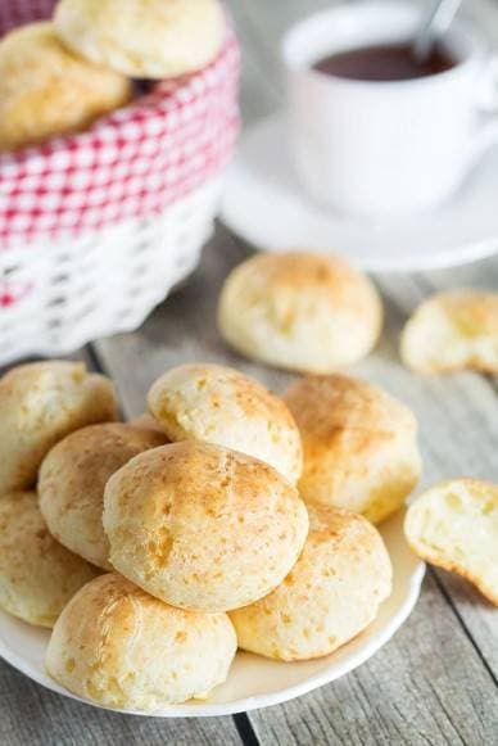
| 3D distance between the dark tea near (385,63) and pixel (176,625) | 36.0 cm |
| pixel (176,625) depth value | 54.6 cm |
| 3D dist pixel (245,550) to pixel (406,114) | 30.3 cm |
